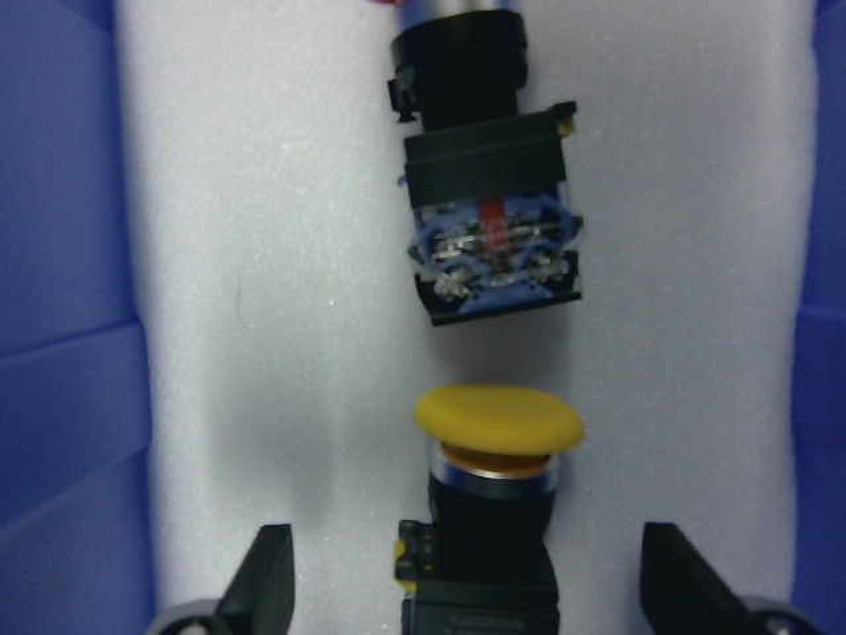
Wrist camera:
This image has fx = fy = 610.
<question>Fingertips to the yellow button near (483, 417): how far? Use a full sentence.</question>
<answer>The Euclidean distance from the gripper fingertips to the yellow button near (483, 417) is 1.7in.</answer>
